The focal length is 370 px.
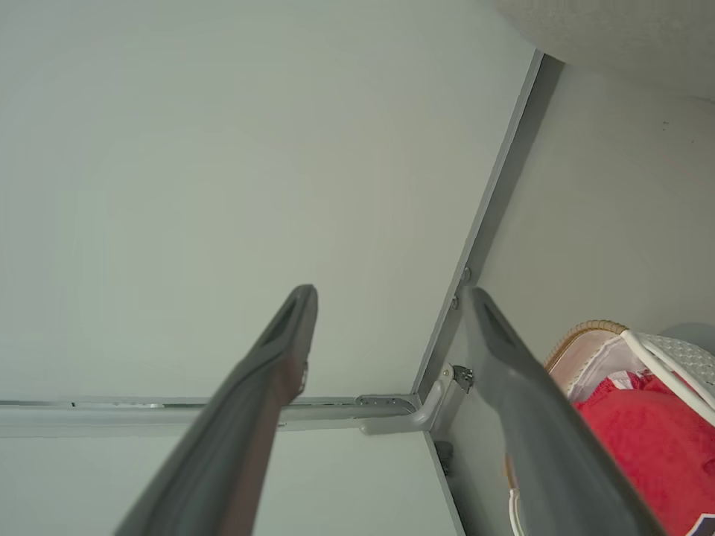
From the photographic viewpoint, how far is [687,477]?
275 mm

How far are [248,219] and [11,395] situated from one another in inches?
28.06

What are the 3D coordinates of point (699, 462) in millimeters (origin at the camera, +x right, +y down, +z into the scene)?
(271, 155, 266)

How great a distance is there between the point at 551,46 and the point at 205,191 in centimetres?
57.9

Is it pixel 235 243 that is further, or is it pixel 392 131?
pixel 235 243

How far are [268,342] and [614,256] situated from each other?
0.597 metres

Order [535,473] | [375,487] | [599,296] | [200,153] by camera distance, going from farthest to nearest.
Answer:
[375,487]
[200,153]
[599,296]
[535,473]

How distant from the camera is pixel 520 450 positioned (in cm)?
6.9

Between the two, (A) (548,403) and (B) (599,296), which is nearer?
(A) (548,403)

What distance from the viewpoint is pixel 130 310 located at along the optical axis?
0.776m

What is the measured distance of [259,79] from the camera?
1.967 ft

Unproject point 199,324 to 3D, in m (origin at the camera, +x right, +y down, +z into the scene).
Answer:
(-0.348, 0.124, 0.822)

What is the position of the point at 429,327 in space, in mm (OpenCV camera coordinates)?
(185, 154, 931)

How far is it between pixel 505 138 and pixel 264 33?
1.528 ft

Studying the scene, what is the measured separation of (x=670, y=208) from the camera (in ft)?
1.466

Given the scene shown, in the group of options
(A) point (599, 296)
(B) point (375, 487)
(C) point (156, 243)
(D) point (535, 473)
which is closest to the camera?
(D) point (535, 473)

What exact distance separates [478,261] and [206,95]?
26.35 inches

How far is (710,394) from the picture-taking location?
0.274 meters

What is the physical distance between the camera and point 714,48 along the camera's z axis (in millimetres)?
183

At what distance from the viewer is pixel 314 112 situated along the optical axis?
2.084 feet

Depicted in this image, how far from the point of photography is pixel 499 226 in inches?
32.17

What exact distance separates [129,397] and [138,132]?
64.5cm

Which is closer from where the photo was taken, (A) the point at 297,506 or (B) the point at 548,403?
(B) the point at 548,403
